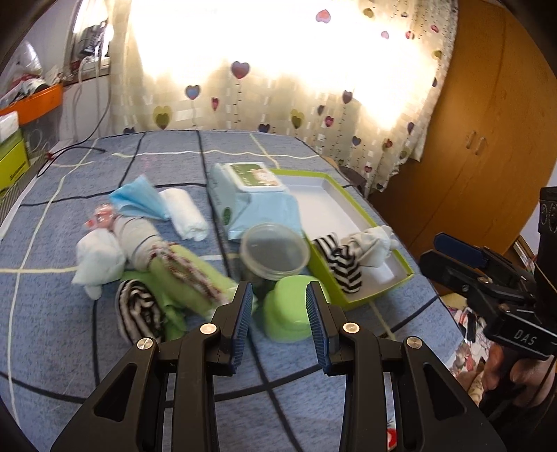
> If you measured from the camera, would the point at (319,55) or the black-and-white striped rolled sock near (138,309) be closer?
It looks like the black-and-white striped rolled sock near (138,309) is nearer.
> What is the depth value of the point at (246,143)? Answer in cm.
Roughly 54.9 centimetres.
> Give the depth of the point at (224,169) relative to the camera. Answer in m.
Maybe 0.300 metres.
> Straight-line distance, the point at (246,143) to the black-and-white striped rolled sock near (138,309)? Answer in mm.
About 510 millimetres.
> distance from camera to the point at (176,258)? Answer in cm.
About 18.4 centimetres.
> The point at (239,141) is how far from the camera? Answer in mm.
546 millimetres from the camera.
